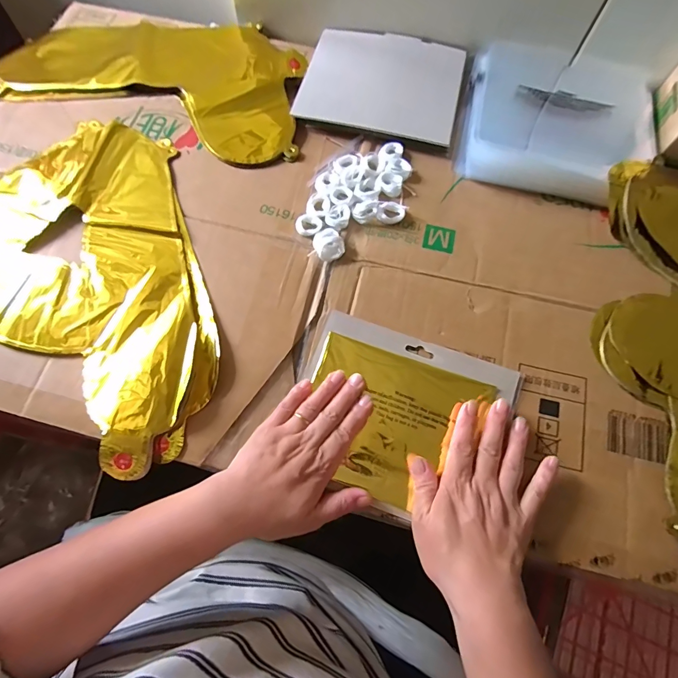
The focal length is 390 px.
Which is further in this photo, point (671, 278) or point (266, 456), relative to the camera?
point (671, 278)

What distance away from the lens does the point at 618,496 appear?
35.4cm

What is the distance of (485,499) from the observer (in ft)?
1.050

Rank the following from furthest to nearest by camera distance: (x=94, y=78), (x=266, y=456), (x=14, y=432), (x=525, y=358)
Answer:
(x=14, y=432)
(x=94, y=78)
(x=525, y=358)
(x=266, y=456)

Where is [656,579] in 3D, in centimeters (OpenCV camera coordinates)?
(26.8, 20.5, 33.3)

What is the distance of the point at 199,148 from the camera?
0.489 metres

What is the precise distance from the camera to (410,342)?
1.300 ft

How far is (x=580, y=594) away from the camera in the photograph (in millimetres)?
661

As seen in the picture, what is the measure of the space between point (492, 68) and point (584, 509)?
20.72 inches

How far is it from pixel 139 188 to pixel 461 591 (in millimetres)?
511

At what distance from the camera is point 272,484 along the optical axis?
0.311 m

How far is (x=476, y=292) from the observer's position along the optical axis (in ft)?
1.379

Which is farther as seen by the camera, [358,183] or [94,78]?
[94,78]

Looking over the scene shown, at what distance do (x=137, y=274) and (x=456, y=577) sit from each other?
40.4cm

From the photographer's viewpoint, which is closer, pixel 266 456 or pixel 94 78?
pixel 266 456

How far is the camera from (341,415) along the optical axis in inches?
13.91

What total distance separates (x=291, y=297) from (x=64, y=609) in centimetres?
30.8

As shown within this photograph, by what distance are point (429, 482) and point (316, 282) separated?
8.92 inches

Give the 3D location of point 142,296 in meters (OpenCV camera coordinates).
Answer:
(-0.204, -0.044, 0.401)

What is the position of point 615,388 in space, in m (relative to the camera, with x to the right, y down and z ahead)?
(0.264, 0.049, 0.387)

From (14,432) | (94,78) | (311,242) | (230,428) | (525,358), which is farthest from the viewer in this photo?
(14,432)

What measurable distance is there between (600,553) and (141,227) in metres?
0.545

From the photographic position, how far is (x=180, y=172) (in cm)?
47.0
